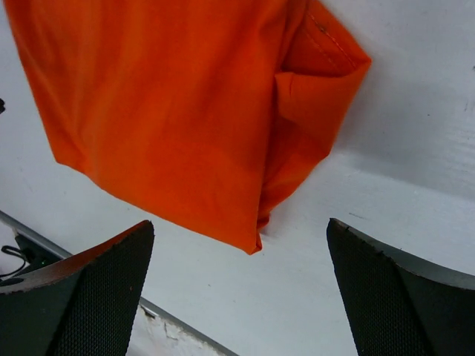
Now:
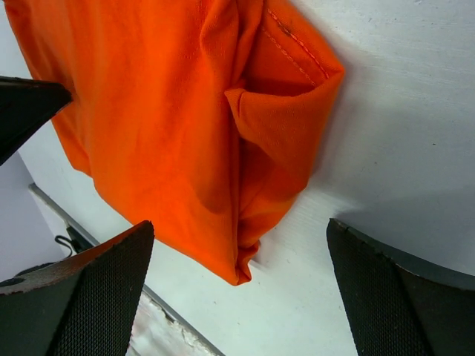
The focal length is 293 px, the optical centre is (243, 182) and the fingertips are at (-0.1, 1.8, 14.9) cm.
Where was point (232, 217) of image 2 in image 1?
[260, 188]
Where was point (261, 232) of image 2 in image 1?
[278, 202]
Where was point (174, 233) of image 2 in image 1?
[197, 210]
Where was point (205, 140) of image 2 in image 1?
[249, 118]
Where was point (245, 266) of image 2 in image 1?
[258, 237]
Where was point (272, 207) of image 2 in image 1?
[295, 175]
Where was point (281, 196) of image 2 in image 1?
[305, 164]
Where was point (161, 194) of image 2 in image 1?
[184, 174]
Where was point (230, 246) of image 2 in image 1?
[254, 215]
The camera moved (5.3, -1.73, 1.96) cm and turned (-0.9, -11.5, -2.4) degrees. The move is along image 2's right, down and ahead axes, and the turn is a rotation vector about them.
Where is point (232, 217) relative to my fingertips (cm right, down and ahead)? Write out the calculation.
Same point in image 1: (260, 188)
Lens distortion: small
Corrected for the turn = (260, 188) rotated by (0.9, 11.5, 2.4) degrees = (320, 185)
Disparity in x = 320 − 232 = 88 px
Pixels from centre = 320 − 243 = 77 px
Depth = (focal length × move right − pixels from centre × move ahead) / disparity = (293 × 5.3 − 77 × 1.96) / 88 = (1552.9 − 150.92) / 88 = 1401.98 / 88 = 15.9 cm
Right of the camera = (x − centre x) × depth / focal length = (232 − 243) × 15.9 / 293 = -0.6 cm
Down from the camera = (y − centre y) × depth / focal length = (217 − 182) × 15.9 / 293 = 1.9 cm
Offset = (right, down, depth) − fingertips = (-0.6, 1.9, 15.9) − (-0.1, 1.8, 14.9) = (-0.5, 0.1, 1.0) cm
Between the fingers? maybe
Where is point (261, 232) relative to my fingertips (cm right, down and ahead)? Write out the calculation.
Same point in image 1: (278, 202)
Lens distortion: small
Corrected for the turn = (278, 202) rotated by (0.9, 11.5, 2.4) degrees = (339, 201)
Disparity in x = 339 − 261 = 78 px
Pixels from centre = 339 − 243 = 96 px
Depth = (focal length × move right − pixels from centre × move ahead) / disparity = (293 × 5.3 − 96 × 1.96) / 78 = (1552.9 − 188.16) / 78 = 1364.74 / 78 = 17.5 cm
Right of the camera = (x − centre x) × depth / focal length = (261 − 243) × 17.5 / 293 = 1.1 cm
Down from the camera = (y − centre y) × depth / focal length = (232 − 182) × 17.5 / 293 = 3.0 cm
Offset = (right, down, depth) − fingertips = (1.1, 3.0, 17.5) − (-0.1, 1.8, 14.9) = (1.2, 1.2, 2.6) cm
Between the fingers? no
